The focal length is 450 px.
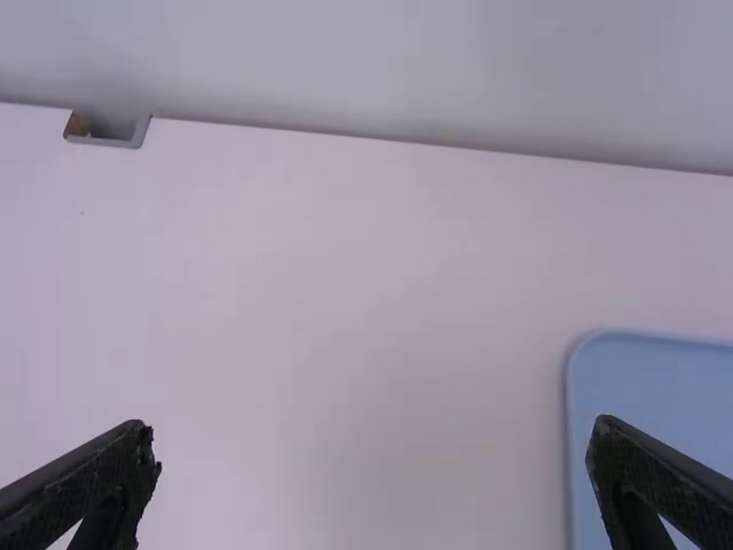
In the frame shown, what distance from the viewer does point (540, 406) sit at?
0.29 m

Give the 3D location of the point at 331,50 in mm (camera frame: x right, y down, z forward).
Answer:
(-25, -160, 313)

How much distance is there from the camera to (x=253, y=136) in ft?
1.18

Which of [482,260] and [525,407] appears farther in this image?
[482,260]

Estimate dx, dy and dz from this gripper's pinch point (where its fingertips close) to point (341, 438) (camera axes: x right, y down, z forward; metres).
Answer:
(-0.017, 0.063, 0.182)

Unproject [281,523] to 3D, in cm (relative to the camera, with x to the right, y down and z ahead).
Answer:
(-5.1, 14.1, 26.0)

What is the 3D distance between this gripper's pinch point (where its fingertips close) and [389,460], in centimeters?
19.3

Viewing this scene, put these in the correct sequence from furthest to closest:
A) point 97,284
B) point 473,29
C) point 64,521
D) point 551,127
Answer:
point 551,127 > point 97,284 > point 473,29 > point 64,521

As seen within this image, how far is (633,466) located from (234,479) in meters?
0.24

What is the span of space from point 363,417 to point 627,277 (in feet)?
0.69

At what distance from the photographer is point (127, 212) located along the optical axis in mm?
331

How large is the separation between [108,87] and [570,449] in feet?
1.44

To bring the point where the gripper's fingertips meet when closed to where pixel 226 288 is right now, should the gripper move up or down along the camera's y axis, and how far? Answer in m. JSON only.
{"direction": "up", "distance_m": 0.029}

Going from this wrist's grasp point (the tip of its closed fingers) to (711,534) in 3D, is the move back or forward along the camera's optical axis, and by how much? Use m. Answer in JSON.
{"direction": "back", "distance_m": 0.033}

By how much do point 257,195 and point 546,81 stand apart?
0.737 ft

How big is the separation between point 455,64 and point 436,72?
0.046 ft

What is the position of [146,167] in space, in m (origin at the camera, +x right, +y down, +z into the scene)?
(-0.172, -0.087, 0.346)

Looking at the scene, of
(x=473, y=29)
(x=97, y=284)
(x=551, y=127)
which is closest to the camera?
(x=473, y=29)

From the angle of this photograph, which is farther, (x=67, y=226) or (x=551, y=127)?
(x=551, y=127)

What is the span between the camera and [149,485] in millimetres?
94

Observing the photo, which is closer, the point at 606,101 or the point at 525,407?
the point at 525,407

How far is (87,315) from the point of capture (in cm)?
30.2

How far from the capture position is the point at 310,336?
0.30 meters

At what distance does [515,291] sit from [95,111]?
386 millimetres

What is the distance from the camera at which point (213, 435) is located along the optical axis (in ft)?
0.91

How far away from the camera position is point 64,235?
32.4cm

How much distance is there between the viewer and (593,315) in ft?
1.01
